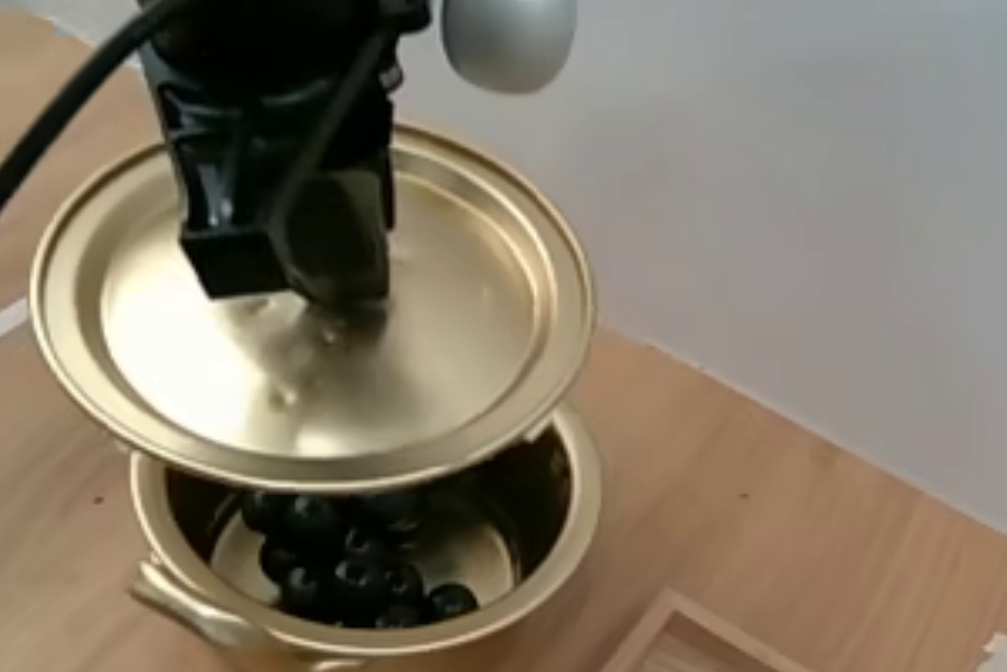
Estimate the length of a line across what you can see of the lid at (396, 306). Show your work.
Real size ≈ 16.9 cm
Opposite edges: (37, 336), (592, 290)
Size in pixels = √((592 − 37)² + (336 − 290)²) = 557 px
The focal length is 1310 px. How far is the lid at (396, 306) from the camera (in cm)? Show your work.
Depth = focal length × real size / size in pixels = 1310 × 16.9 / 557 = 39.7 cm
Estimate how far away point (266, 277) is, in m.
0.295
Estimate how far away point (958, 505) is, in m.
0.616
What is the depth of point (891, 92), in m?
0.514
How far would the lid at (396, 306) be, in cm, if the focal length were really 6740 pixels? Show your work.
Depth = focal length × real size / size in pixels = 6740 × 16.9 / 557 = 204.5 cm
